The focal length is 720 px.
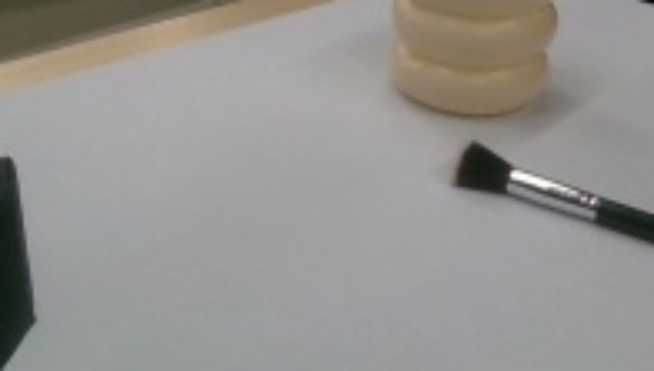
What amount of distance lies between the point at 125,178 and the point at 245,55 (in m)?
0.180

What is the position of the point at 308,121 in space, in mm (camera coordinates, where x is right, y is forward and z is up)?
(-12, 443, 39)

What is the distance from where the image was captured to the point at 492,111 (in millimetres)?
443

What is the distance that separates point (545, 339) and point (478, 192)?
10.5 centimetres

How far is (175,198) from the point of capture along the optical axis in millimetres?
369

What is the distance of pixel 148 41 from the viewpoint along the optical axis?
1.975ft

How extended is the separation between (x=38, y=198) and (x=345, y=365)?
18.8cm

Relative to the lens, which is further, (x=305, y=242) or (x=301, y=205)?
(x=301, y=205)

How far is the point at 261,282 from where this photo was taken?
1.038ft

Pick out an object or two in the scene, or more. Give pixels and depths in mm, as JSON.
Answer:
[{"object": "cream ribbed holder", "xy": [475, 18], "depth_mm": 414}, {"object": "black makeup brush", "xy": [592, 205], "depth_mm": 357}]

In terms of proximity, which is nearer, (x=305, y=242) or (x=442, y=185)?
(x=305, y=242)

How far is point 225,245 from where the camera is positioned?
337mm

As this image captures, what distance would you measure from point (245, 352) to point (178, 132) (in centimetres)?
18.5

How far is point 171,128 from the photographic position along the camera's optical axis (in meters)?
0.431

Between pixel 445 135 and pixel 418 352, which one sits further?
pixel 445 135

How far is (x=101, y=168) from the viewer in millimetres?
390

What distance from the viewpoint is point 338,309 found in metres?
0.303

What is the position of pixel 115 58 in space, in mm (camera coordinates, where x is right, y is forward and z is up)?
(-171, 573, 103)
